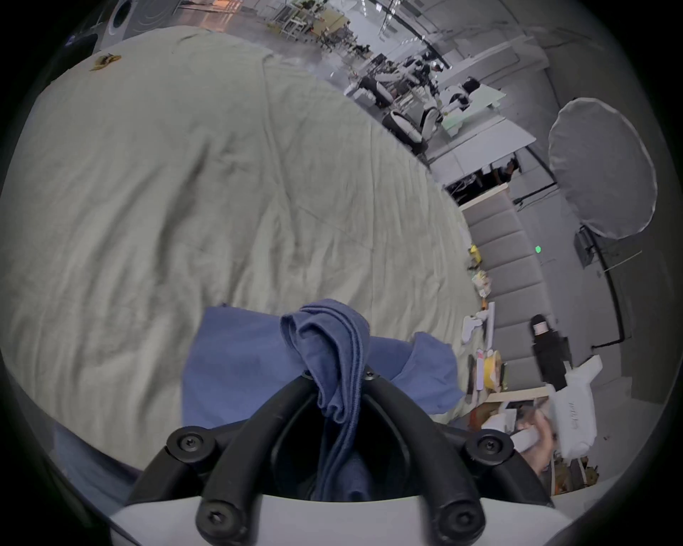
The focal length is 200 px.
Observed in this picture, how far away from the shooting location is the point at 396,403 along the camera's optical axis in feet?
0.215

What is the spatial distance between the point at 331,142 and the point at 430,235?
39.8cm

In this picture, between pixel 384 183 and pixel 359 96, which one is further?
pixel 359 96

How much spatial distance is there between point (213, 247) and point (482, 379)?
2.943 feet

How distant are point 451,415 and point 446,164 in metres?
3.395

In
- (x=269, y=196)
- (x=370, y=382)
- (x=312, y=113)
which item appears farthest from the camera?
(x=312, y=113)

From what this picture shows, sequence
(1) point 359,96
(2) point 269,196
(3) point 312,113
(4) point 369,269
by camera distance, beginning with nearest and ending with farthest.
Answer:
(2) point 269,196, (4) point 369,269, (3) point 312,113, (1) point 359,96

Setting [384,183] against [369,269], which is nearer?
[369,269]

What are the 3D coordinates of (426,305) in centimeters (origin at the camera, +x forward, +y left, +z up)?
(43.4, -19.2, -7.2)

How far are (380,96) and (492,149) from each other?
2.028m

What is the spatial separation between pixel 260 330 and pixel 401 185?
0.583m

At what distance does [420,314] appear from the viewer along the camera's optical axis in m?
0.404

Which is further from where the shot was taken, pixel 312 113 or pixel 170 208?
pixel 312 113

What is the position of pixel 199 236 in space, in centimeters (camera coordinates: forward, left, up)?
(17.4, 14.7, 3.8)

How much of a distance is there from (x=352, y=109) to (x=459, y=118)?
336.7cm

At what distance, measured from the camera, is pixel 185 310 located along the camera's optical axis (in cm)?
14.6

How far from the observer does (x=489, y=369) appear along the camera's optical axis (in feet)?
2.004

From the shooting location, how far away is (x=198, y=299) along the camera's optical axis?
158 mm

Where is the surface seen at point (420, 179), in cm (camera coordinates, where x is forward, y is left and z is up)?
(75.8, -33.3, 40.2)

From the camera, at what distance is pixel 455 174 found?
2.391 metres

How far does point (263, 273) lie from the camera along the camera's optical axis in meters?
0.212

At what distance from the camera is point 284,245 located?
0.241 metres

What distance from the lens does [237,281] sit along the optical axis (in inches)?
7.46
